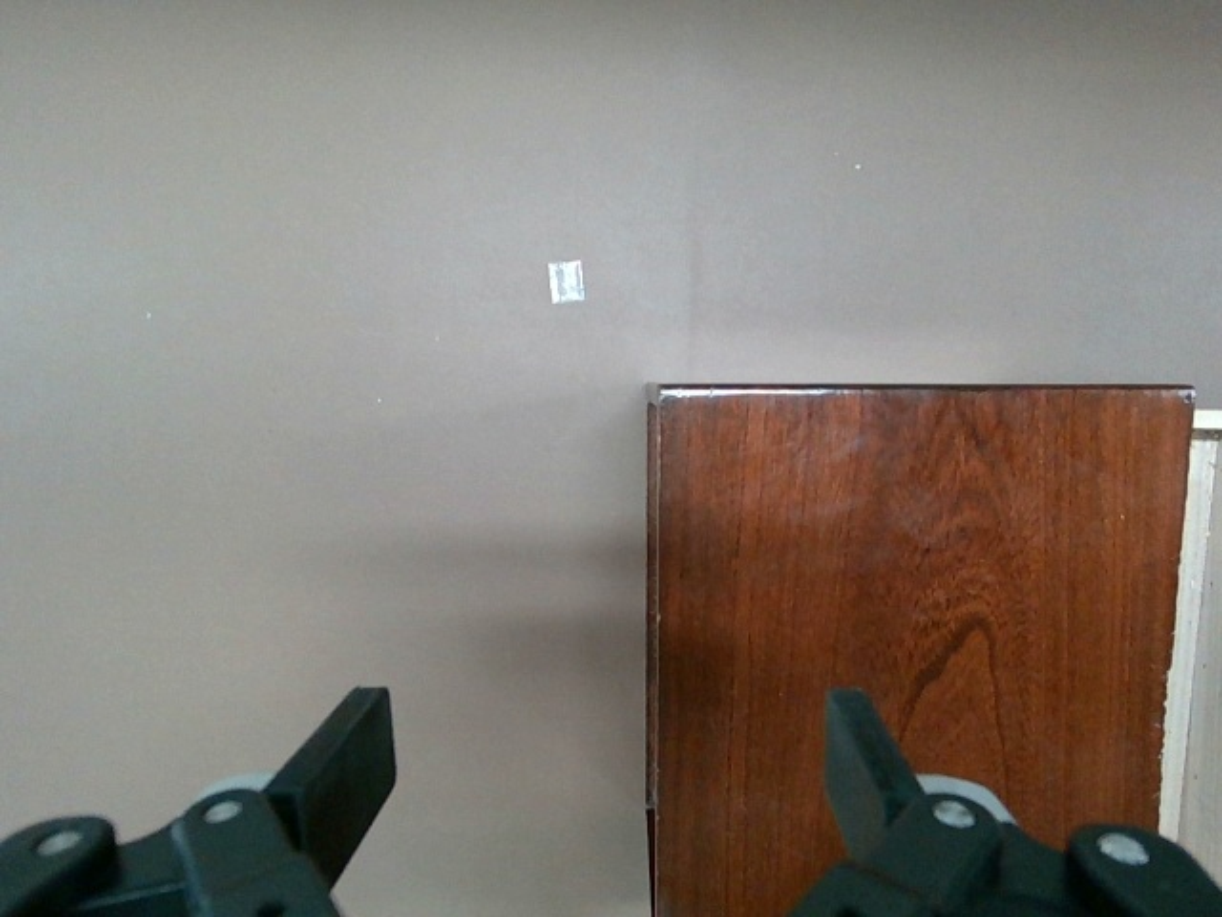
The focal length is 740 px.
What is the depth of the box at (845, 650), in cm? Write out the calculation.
True span ≈ 25.8 cm
Endpoints: (648, 650), (1171, 650)
Apparent span = 1171 − 648 = 523 px
Distance from the camera = focal length × true span ÷ apparent span = 740 × 25.8 ÷ 523 = 36.5 cm
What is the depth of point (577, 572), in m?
0.572
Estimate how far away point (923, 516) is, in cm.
35.5
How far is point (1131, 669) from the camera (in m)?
0.363
